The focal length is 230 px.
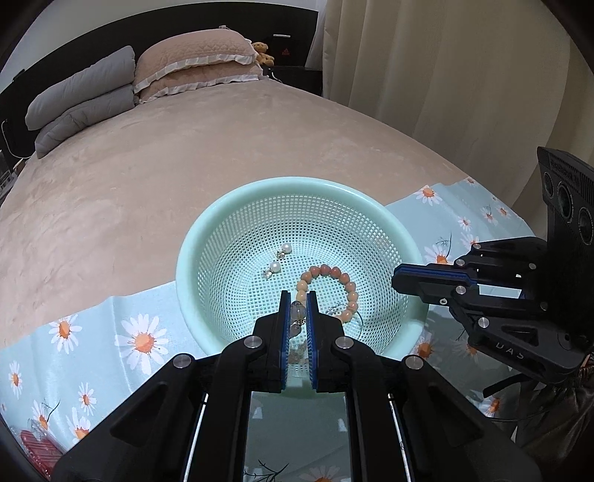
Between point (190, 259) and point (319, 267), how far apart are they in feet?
0.450

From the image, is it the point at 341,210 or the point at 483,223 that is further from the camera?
the point at 483,223

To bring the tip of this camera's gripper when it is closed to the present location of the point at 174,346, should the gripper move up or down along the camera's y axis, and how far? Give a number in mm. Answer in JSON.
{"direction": "down", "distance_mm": 65}

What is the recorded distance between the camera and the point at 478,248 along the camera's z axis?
132mm

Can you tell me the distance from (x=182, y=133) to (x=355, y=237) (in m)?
0.496

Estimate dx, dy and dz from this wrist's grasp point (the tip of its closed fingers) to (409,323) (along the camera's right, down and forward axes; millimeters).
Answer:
(85, 27, 19)

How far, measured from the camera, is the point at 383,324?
19.2 centimetres

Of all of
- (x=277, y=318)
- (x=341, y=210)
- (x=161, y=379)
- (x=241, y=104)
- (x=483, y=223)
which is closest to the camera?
(x=161, y=379)

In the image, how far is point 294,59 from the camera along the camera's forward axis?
135.6 centimetres

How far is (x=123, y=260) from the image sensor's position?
0.227m

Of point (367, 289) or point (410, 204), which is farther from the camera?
point (410, 204)

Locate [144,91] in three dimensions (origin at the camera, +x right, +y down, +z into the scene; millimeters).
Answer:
(-749, -741, 756)

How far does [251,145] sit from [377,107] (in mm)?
1125

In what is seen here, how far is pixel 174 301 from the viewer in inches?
8.19

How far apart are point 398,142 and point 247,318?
61.5 cm

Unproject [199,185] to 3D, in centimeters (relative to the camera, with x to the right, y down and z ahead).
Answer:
(-15.4, -9.0, 33.6)

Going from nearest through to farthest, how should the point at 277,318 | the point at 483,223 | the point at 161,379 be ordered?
the point at 161,379
the point at 277,318
the point at 483,223

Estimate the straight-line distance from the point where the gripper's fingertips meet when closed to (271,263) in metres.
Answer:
0.125

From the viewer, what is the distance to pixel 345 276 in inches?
9.64

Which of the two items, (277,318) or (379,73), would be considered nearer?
(277,318)

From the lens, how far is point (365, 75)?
3.548ft

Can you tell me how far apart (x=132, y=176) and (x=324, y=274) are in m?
0.395

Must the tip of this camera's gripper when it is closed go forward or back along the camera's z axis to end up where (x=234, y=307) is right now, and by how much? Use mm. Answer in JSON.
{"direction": "forward", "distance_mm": 85}

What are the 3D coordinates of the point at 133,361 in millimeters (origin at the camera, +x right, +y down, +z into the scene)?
(-157, 116, 155)

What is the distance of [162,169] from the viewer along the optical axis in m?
0.362

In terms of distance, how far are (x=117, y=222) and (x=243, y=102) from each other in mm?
609

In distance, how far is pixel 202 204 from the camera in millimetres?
308
